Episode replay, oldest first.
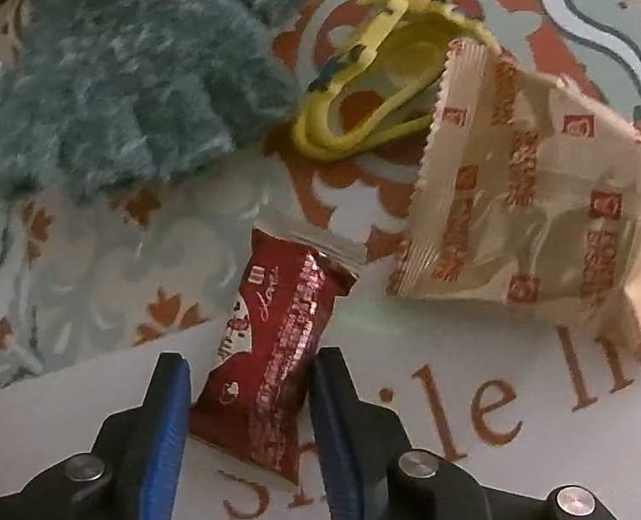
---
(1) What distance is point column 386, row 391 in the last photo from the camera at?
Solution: 0.130 meters
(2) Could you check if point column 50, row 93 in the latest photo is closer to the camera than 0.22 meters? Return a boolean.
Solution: True
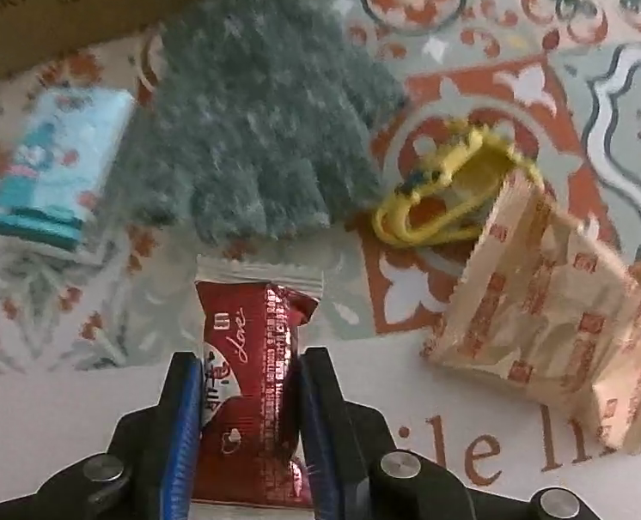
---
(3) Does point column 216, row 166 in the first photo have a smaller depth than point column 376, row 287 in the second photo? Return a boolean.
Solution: True
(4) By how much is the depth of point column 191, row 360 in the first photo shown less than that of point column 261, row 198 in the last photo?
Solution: 0.027 meters
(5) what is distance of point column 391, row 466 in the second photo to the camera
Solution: 0.080 meters
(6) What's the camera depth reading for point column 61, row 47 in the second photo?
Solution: 0.244 meters
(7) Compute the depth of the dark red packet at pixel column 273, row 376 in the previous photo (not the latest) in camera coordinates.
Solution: 0.115 meters
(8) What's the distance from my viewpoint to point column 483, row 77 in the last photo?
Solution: 0.202 meters
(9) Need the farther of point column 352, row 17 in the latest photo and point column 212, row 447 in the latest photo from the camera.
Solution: Point column 352, row 17 in the latest photo
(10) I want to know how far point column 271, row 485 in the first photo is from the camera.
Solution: 0.131 meters
